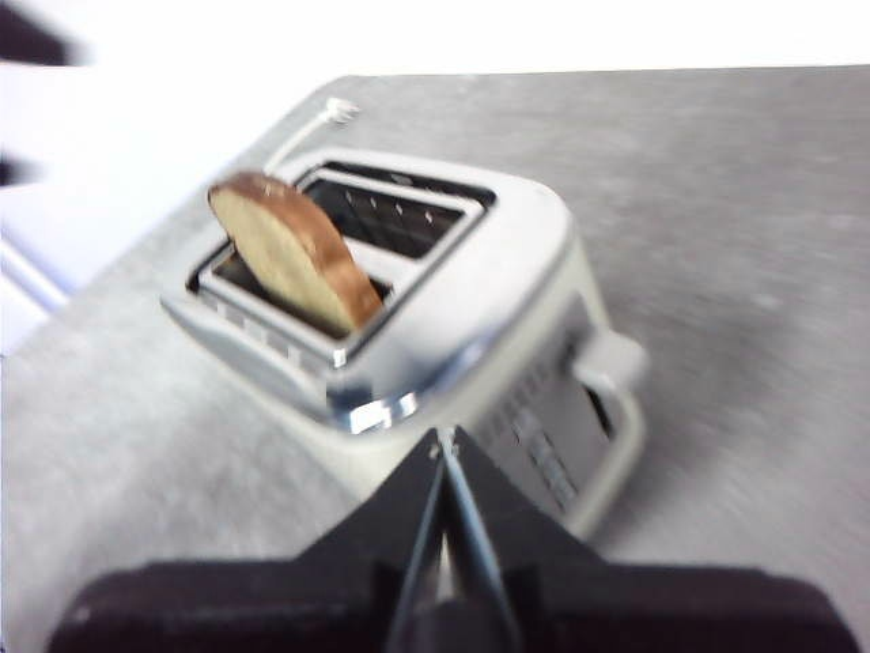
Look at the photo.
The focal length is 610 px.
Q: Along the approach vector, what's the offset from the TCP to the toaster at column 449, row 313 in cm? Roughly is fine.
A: 13 cm
